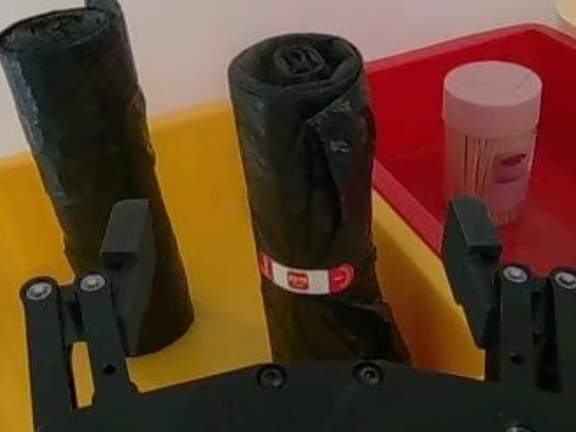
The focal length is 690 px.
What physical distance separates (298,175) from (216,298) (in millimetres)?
175

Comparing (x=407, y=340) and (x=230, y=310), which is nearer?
(x=407, y=340)

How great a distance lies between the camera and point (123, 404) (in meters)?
0.110

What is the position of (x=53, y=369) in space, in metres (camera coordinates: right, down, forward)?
(-0.045, 0.029, 0.134)

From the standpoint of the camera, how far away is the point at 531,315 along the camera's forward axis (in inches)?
5.70

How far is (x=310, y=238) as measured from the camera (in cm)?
22.2

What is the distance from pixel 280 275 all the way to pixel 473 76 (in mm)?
188

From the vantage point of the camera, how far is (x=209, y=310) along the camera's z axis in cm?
36.2

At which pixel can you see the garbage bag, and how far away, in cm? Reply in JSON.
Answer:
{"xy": [309, 193], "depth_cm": 21.1}

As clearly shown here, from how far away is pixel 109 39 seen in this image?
0.255 metres

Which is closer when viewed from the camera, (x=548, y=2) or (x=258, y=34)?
(x=258, y=34)

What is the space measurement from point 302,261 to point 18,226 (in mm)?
215

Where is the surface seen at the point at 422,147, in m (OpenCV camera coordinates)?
(0.090, -0.046, 0.458)

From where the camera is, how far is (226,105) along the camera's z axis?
1.293 feet

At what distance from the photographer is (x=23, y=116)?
0.262 meters

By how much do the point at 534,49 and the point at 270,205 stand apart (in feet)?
0.971

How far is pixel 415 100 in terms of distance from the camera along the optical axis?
0.437m
